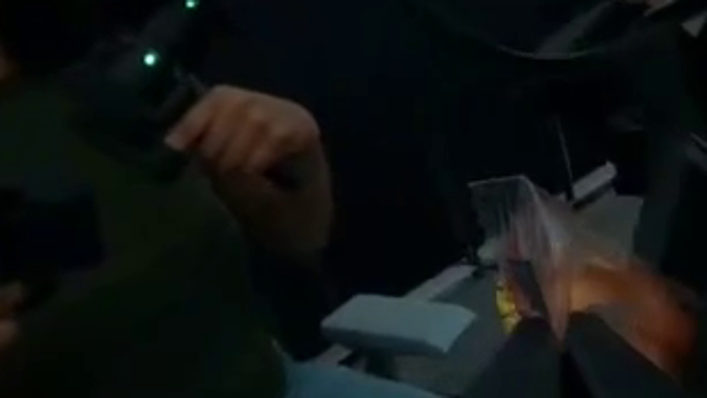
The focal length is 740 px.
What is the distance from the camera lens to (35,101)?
676 millimetres

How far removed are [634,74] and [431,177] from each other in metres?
2.442

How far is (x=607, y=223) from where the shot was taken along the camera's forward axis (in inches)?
103.02

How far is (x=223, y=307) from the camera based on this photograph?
2.506ft

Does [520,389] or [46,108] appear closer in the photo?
[520,389]

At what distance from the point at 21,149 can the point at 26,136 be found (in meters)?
0.012

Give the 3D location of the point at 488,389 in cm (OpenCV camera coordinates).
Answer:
(1.5, 2.0, 7.8)

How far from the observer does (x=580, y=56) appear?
185 mm

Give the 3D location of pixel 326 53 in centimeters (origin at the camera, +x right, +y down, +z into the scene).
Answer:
(-7.5, -44.4, 232.4)

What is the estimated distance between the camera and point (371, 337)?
105.6 centimetres

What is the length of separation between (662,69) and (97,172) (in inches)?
23.36

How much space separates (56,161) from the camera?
0.668 m

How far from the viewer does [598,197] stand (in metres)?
2.848

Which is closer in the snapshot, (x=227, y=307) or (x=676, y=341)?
(x=676, y=341)

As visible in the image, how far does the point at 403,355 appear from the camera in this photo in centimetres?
102.7

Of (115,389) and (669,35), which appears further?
(115,389)

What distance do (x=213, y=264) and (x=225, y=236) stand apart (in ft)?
0.095

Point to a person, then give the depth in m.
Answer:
(152, 319), 0.707 m
